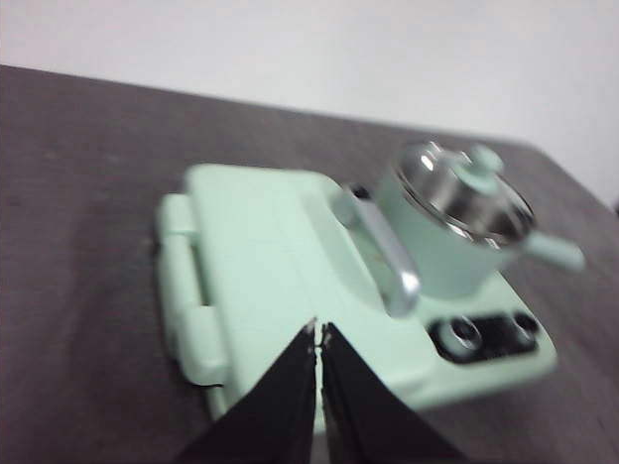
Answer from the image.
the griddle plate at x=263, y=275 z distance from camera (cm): 35
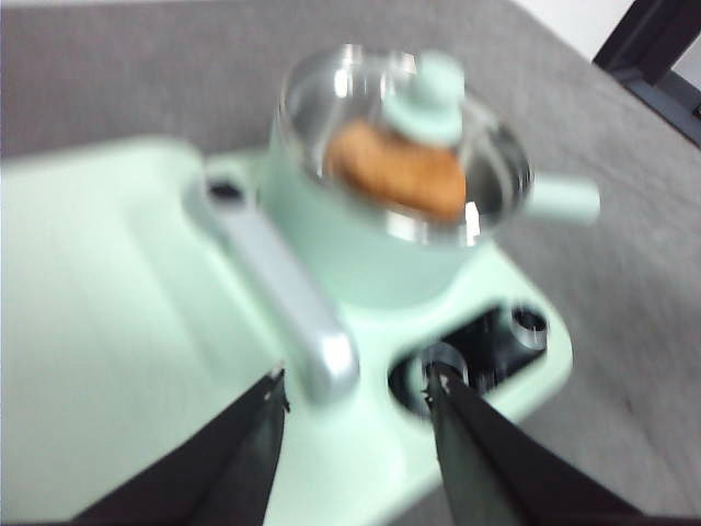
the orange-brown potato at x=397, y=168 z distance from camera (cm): 29
